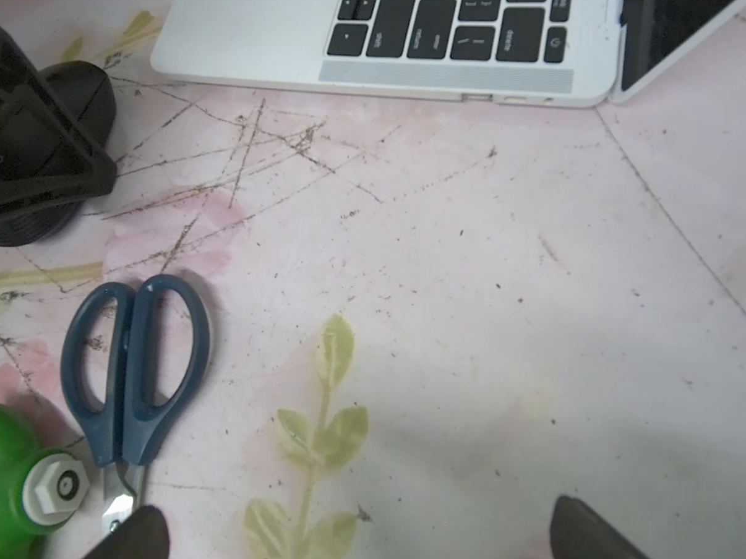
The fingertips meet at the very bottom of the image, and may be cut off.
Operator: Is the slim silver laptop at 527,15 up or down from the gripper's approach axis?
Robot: up
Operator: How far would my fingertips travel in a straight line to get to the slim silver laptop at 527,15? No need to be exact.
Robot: 191mm
